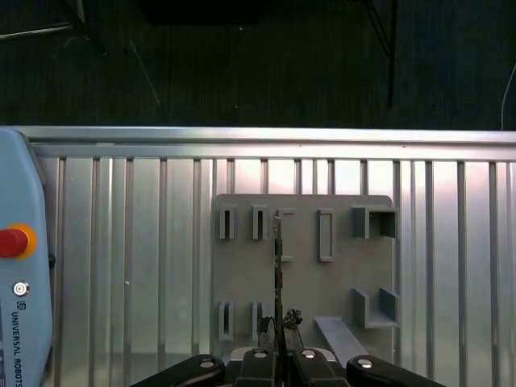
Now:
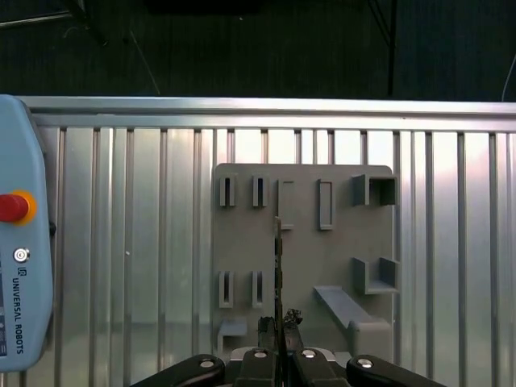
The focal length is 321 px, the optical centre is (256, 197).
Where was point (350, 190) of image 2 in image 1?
[350, 221]
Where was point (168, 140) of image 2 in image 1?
[168, 170]
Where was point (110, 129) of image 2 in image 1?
[110, 159]
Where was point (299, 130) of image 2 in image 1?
[299, 159]
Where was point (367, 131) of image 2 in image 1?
[367, 160]
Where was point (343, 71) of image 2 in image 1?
[343, 81]
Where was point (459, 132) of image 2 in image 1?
[459, 161]
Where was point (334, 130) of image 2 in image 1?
[334, 159]
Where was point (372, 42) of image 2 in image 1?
[371, 52]
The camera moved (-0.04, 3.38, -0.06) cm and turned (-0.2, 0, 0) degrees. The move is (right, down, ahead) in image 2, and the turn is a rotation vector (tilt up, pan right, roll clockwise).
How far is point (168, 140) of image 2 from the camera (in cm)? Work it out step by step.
Match in image 1: (168, 170)
Lens distortion: small
Corrected for the turn = (168, 170) rotated by (0.2, 0, 0) degrees = (168, 169)
Disparity in y = 169 - 140 = 29 px
Pixels from centre = 169 - 197 = -28 px
Depth = (focal length * move down - pixels from centre * move ahead) / disparity = (321 * 3.38 - (-28) * (-0.06)) / 29 = (1084.98 - 1.68) / 29 = 1083.3 / 29 = 37.4 cm
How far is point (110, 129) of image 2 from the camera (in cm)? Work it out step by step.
Match in image 1: (110, 159)
Lens distortion: small
Corrected for the turn = (110, 159) rotated by (0.2, 0, 0) degrees = (110, 158)
Disparity in y = 158 - 129 = 29 px
Pixels from centre = 158 - 197 = -39 px
Depth = (focal length * move down - pixels from centre * move ahead) / disparity = (321 * 3.38 - (-39) * (-0.06)) / 29 = (1084.98 - 2.34) / 29 = 1082.64 / 29 = 37.3 cm
